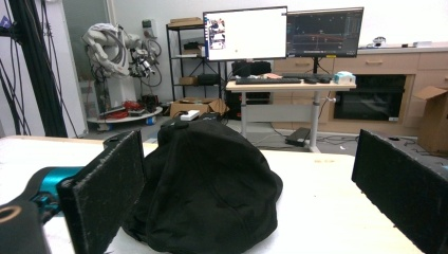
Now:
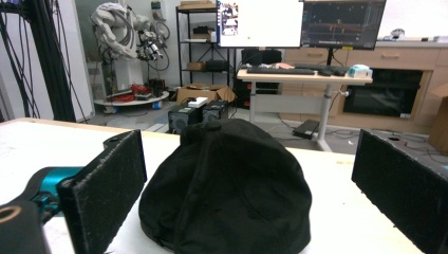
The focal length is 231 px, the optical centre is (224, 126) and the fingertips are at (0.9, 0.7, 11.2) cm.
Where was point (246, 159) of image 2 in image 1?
[213, 154]
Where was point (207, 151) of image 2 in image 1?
[175, 147]
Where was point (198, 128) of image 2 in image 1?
[169, 128]
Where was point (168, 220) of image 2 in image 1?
[144, 215]
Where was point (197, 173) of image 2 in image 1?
[166, 167]
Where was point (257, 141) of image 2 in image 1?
[222, 137]
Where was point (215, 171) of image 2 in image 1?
[184, 165]
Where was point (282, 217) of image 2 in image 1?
[247, 205]
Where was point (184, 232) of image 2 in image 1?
[155, 221]
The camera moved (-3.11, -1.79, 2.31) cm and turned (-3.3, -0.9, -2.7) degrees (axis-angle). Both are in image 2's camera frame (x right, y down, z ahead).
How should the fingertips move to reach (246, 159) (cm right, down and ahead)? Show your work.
In image 1: (213, 154)
Lens distortion: small
With the camera's turn undone = (213, 154) rotated by (3.3, 0.9, 2.7) degrees = (216, 140)
Disparity in x = 216 - 246 = -30 px
Pixels from centre = 216 - 224 = -8 px
Depth = (focal length * move right - pixels from centre * move ahead) / disparity = (231 * (-3.11) - (-8) * 2.31) / (-30) = (-718.41 - (-18.48)) / (-30) = -699.93 / (-30) = 23.3 cm
Right of the camera = (x - centre x) * depth / focal length = (246 - 224) * 23.3 / 231 = 2.2 cm
Down from the camera = (y - centre y) * depth / focal length = (159 - 126) * 23.3 / 231 = 3.3 cm
From the fingertips = (right, down, depth) - fingertips = (2.2, 3.3, 23.3) - (0.9, 0.7, 11.2) = (1.3, 2.6, 12.1) cm
Between the fingers? no
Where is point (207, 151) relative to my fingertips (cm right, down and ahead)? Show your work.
In image 1: (175, 147)
Lens distortion: small
With the camera's turn undone = (175, 147) rotated by (3.3, 0.9, 2.7) degrees = (178, 131)
Disparity in x = 178 - 207 = -29 px
Pixels from centre = 178 - 224 = -46 px
Depth = (focal length * move right - pixels from centre * move ahead) / disparity = (231 * (-3.11) - (-46) * 2.31) / (-29) = (-718.41 - (-106.26)) / (-29) = -612.15 / (-29) = 21.1 cm
Right of the camera = (x - centre x) * depth / focal length = (207 - 224) * 21.1 / 231 = -1.6 cm
Down from the camera = (y - centre y) * depth / focal length = (151 - 126) * 21.1 / 231 = 2.3 cm
From the fingertips = (right, down, depth) - fingertips = (-1.6, 2.3, 21.1) - (0.9, 0.7, 11.2) = (-2.5, 1.6, 9.9) cm
Between the fingers? no
